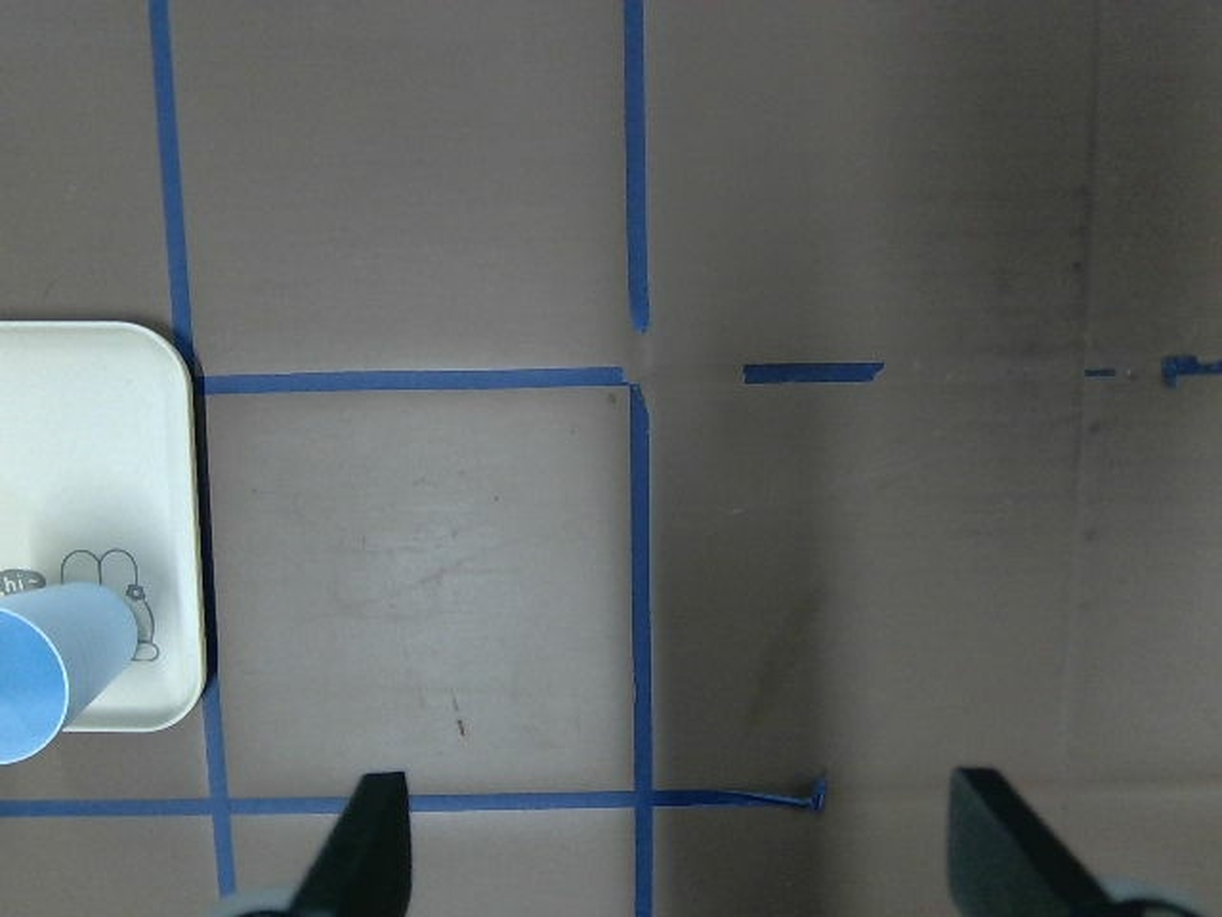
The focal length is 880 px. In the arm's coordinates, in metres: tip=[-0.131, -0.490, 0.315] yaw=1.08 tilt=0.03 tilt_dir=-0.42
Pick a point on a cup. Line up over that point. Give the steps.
Cup: at (65, 635)
Where the gripper would land: (637, 490)
Error right in the picture: about -0.274 m
Error up in the picture: about -0.056 m
Picture right, in the arm's axes = (cos(yaw), sin(yaw)) = (cos(1.08), sin(1.08)) = (0.471, 0.882)
Picture up, in the arm's axes = (-sin(yaw), cos(yaw)) = (-0.882, 0.471)
Move = error right * picture right + error up * picture up = -0.274 * (0.471, 0.882) + (-0.056) * (-0.882, 0.471) = (-0.080, -0.268) m
Target = tip + move = (-0.131, -0.490) + (-0.080, -0.268) = (-0.211, -0.758) m
Distance to move = sqrt((-0.080)^2 + (-0.268)^2) = 0.280 m
Lined up before the move (within 0.02 m)? 0.280 >= 0.02, so no
